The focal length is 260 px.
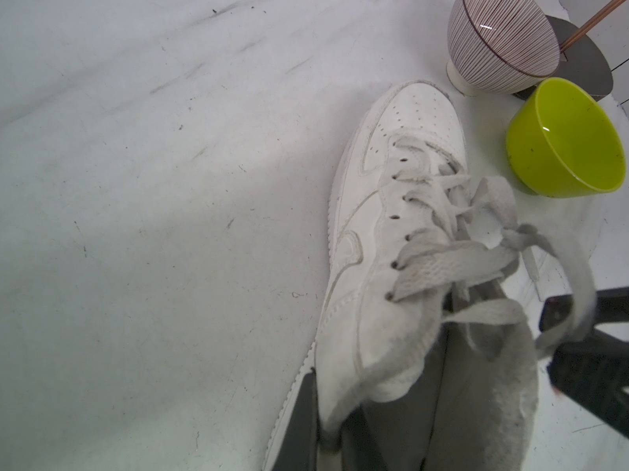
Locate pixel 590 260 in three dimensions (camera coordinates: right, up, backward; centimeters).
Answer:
(28.5, -2.4, -26.5)

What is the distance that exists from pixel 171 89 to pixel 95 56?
47 millimetres

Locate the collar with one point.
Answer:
(383, 367)

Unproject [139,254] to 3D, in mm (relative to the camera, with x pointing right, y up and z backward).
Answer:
(-99, -11, -153)

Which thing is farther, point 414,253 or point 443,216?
point 443,216

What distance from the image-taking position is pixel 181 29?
7.81 inches

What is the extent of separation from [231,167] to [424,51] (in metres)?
0.237

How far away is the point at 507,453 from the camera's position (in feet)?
0.260

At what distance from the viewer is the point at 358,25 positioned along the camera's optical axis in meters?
0.254

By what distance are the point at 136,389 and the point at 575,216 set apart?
0.406 m

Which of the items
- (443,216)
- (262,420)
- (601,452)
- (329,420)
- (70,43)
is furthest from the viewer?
(601,452)

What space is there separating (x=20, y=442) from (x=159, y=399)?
5.4 cm

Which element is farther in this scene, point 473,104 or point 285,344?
point 473,104

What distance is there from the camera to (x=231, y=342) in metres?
0.154

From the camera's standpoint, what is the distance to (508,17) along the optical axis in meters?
0.269

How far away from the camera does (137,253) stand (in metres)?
0.153

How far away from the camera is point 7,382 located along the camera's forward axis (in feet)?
0.410

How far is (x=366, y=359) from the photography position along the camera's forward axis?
0.218 feet
